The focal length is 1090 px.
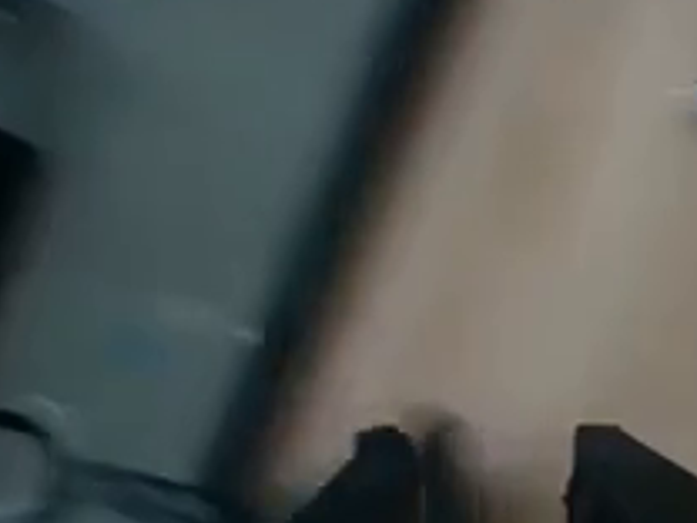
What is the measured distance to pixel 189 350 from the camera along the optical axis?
190.6 cm

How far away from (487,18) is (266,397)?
0.182 metres

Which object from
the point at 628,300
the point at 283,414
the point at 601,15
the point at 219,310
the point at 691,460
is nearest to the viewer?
the point at 691,460

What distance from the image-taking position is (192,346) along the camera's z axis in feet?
6.241

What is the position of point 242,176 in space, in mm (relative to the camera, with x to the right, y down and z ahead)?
(-189, -153, 1972)

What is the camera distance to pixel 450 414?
1.290 feet

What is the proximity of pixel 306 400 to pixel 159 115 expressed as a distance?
1.864 m

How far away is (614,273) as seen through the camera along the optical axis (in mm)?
366

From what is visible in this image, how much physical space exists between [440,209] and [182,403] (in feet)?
4.915

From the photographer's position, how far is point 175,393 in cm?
189.4

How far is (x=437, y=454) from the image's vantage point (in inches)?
13.97

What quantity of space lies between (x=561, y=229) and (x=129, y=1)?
7.411ft

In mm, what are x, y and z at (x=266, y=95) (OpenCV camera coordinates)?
(-149, -302, 2001)

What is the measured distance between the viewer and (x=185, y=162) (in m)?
2.114

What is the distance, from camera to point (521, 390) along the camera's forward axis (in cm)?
37.6

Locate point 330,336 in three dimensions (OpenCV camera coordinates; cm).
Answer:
(-0.7, 3.2, 45.0)

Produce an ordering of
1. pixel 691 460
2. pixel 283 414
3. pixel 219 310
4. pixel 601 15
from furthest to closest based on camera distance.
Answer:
pixel 219 310
pixel 283 414
pixel 601 15
pixel 691 460

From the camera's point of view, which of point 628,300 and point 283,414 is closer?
point 628,300

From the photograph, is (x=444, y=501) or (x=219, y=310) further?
(x=219, y=310)

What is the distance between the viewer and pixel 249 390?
1.469 ft

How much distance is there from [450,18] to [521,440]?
191 millimetres

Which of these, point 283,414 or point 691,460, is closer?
point 691,460

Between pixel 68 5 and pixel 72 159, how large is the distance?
0.490 m
